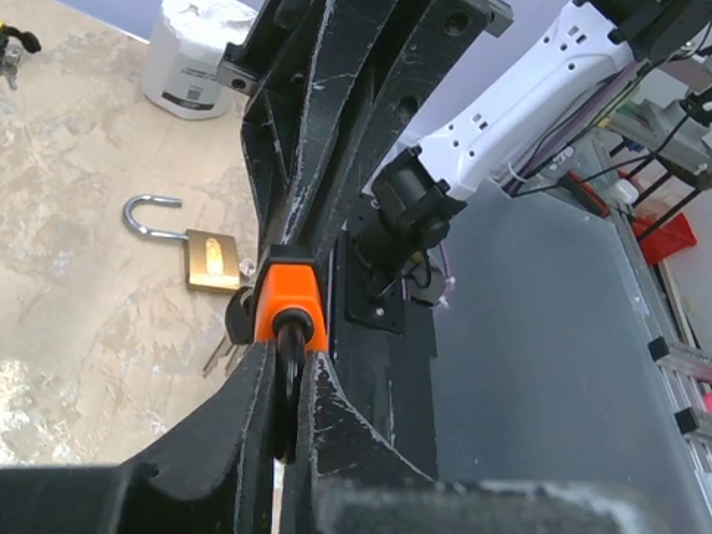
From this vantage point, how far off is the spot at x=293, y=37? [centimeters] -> 20.8
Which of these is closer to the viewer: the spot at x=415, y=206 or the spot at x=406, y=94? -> spot at x=406, y=94
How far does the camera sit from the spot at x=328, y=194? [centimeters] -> 20.6
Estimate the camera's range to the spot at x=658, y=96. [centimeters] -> 144.4
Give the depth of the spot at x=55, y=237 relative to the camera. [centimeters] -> 49.3
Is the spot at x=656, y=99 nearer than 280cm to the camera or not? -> Yes
